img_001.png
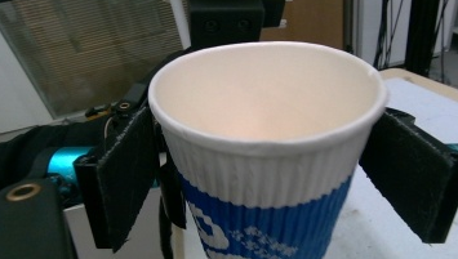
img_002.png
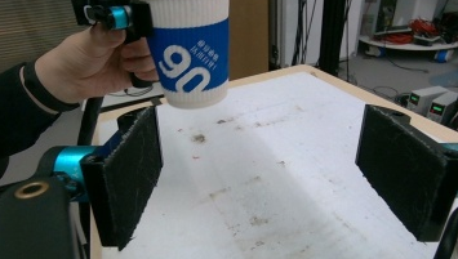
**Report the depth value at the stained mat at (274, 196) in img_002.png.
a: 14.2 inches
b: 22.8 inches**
a

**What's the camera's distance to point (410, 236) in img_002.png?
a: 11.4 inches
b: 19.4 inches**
a

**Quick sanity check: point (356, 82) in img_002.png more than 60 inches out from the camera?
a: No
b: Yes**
b

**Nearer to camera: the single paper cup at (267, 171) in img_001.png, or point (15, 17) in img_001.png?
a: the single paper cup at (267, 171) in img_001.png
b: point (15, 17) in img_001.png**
a

